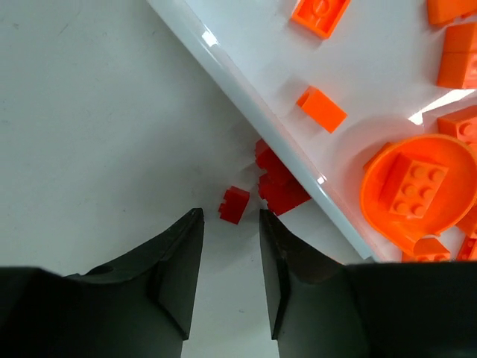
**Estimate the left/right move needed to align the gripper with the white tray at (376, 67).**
For the white tray: 6.2 centimetres to the right.

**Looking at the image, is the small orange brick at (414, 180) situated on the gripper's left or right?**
For the small orange brick at (414, 180), it's right.

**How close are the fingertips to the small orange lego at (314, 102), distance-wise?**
That's about 7.0 centimetres.

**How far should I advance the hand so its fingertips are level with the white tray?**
2.9 centimetres forward.

